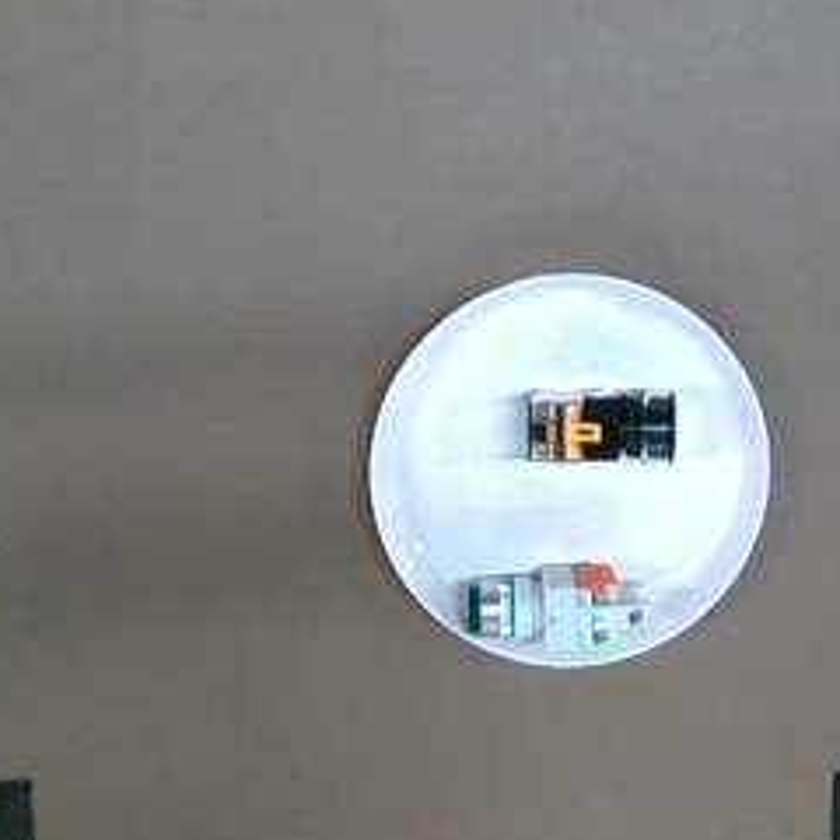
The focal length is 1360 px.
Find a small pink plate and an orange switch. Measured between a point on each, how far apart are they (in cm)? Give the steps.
Small pink plate: at (449, 484), depth ≈ 63.4 cm
Orange switch: at (593, 428), depth ≈ 60.1 cm
Offset across the image ≈ 7.1 cm
Depth offset = 63.4 - 60.1 = 3.3 cm
Straight-line distance = √(offset across the image² + depth offset²) = √(7.1² + 3.3²) = 7.8 cm
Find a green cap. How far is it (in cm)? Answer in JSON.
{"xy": [565, 607], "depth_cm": 62.1}
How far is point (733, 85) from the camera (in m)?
0.625
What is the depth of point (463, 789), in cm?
65.5
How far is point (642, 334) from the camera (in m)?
0.629
